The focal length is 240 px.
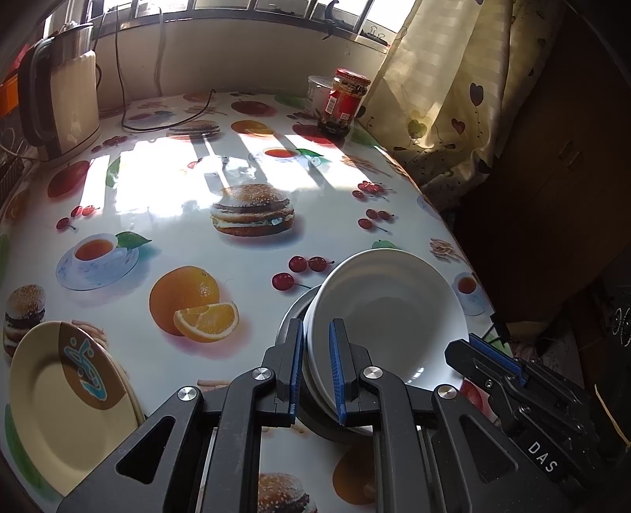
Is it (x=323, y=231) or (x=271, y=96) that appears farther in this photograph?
(x=271, y=96)

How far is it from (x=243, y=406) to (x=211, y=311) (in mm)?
142

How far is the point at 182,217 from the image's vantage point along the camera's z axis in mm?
227

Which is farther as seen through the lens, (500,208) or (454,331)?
(500,208)

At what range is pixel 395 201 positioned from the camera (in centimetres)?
35.3

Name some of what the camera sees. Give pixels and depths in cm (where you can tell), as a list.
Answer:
- metal dish (292, 312)
- stacked white bowls (388, 311): 15.8 cm
- desk (165, 197): 23.4 cm
- yellow plate (59, 398)

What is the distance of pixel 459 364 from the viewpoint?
4.81 inches

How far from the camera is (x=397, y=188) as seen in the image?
1.241 ft

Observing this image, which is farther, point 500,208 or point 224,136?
point 500,208

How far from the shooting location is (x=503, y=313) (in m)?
0.796

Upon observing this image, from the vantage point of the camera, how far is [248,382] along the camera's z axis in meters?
0.072

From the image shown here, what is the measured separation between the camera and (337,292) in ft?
0.461

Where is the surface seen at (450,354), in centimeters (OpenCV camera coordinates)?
(8.6, 5.6, 12.8)

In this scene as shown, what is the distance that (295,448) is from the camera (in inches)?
5.75

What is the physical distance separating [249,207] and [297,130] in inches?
9.27

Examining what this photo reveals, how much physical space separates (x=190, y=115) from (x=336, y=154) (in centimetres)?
28.8

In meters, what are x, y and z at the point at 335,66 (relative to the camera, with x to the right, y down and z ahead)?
(0.056, -0.527, 0.481)

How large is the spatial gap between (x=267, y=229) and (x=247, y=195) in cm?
5.7
